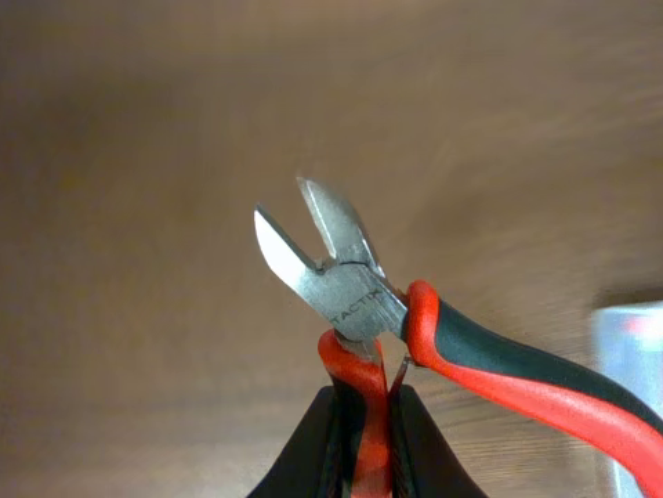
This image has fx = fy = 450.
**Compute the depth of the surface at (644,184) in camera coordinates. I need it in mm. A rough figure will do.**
Approx. 262mm.

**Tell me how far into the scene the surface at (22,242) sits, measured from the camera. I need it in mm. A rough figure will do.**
Approx. 365mm.

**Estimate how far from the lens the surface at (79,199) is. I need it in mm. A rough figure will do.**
Approx. 355mm.

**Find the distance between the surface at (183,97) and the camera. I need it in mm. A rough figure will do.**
Approx. 340mm.

